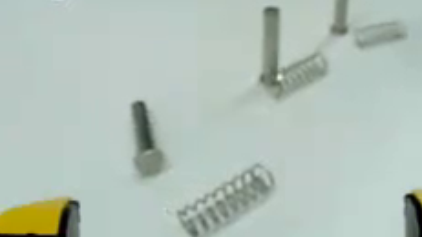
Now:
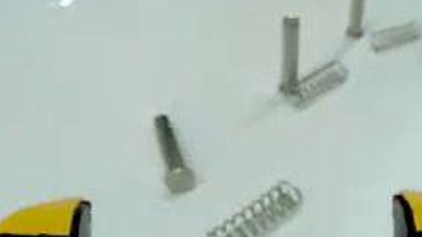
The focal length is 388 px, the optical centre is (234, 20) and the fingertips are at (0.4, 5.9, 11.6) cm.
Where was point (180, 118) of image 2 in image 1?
[156, 104]
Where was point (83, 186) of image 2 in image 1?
[68, 181]
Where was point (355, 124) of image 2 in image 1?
[334, 115]
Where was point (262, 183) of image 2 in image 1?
[235, 166]
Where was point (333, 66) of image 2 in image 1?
[314, 59]
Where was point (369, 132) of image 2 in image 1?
[349, 122]
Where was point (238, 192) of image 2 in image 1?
[210, 174]
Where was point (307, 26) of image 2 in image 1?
[288, 19]
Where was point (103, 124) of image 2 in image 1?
[84, 113]
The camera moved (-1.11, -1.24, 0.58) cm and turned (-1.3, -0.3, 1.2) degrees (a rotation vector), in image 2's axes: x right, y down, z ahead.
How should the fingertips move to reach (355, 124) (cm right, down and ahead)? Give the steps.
Match in image 1: (334, 115)
Lens distortion: too large to triangulate
Estimated depth ≈ 23.9 cm
Right of the camera ≈ 7.9 cm
Down from the camera ≈ 6.8 cm
Offset = (right, down, depth) − fingertips = (7.9, 6.8, 23.9) − (0.4, 5.9, 11.6) = (7.5, 0.9, 12.3) cm
Would closing now pinch that exact spot? no
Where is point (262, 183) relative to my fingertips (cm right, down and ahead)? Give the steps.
Match in image 1: (235, 166)
Lens distortion: too large to triangulate
Estimated depth ≈ 20.3 cm
Right of the camera ≈ 1.5 cm
Down from the camera ≈ 9.1 cm
Offset = (right, down, depth) − fingertips = (1.5, 9.1, 20.3) − (0.4, 5.9, 11.6) = (1.1, 3.2, 8.7) cm
Would closing now pinch that exact spot? no
